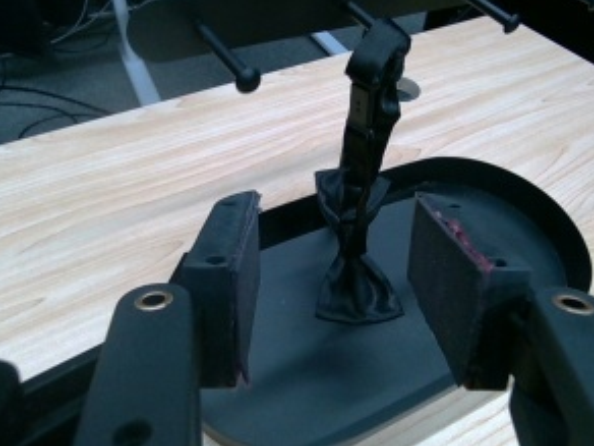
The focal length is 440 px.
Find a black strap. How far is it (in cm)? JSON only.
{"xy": [365, 192], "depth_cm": 23.1}
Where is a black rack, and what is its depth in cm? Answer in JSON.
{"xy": [269, 5], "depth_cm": 17.2}
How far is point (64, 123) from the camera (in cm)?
136.6
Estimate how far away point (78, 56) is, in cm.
161.2
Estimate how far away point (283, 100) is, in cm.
44.9
